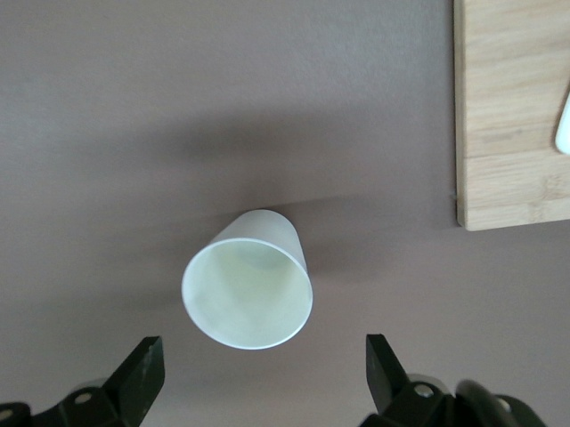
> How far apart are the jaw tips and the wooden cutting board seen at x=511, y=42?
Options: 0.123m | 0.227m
0.227m
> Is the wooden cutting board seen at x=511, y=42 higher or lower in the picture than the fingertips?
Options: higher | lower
higher
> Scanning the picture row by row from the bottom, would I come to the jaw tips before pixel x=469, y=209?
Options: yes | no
yes
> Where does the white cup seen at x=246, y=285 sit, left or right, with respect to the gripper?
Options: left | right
left
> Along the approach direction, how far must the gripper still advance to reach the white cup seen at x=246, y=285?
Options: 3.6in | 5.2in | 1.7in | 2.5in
3.6in
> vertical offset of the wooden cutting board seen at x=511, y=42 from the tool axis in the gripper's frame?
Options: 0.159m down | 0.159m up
0.159m up
